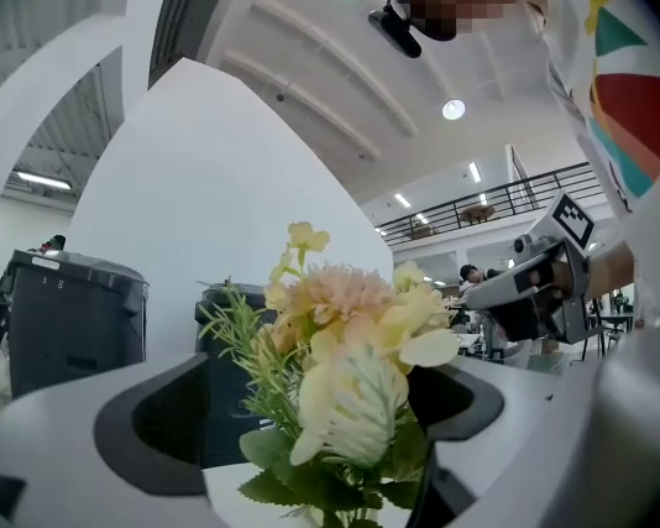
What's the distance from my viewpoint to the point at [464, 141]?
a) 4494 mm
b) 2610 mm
a) 4494 mm
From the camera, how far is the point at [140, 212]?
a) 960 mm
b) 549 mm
a) 960 mm
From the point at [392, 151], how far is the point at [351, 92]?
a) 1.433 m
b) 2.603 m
b) 2.603 m
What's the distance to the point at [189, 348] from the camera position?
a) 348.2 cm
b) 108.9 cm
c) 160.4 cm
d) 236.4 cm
b) 108.9 cm
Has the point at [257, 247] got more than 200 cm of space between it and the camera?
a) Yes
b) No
b) No
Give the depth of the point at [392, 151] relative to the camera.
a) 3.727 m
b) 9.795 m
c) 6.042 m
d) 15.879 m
c) 6.042 m
